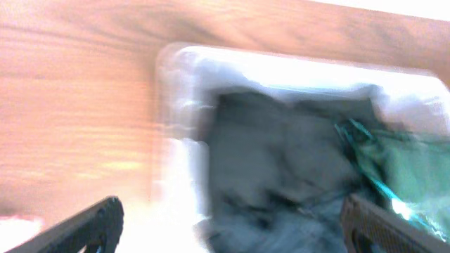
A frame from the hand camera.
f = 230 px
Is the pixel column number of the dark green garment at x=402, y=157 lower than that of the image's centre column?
no

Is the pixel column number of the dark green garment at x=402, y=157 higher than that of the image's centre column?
yes

